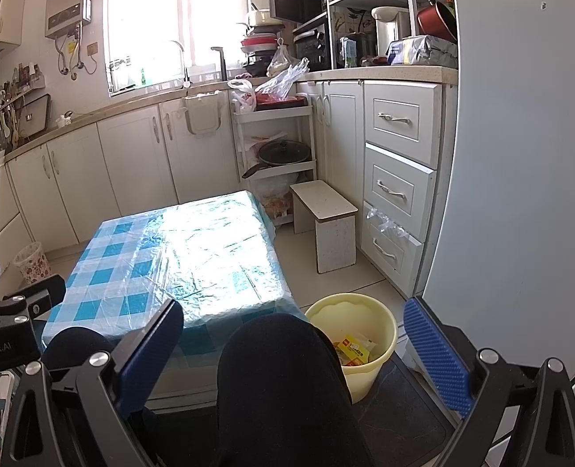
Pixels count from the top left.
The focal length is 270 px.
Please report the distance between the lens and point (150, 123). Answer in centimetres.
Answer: Its depth is about 119.1 centimetres.
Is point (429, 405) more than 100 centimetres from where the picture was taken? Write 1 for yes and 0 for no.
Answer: 0
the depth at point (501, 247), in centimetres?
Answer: Estimated at 32.7 centimetres.
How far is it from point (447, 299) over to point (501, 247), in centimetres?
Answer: It comes to 18.5 centimetres.
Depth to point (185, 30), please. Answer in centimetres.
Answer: Estimated at 141.7 centimetres.
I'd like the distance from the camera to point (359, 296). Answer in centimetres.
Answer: Roughly 63.2 centimetres.
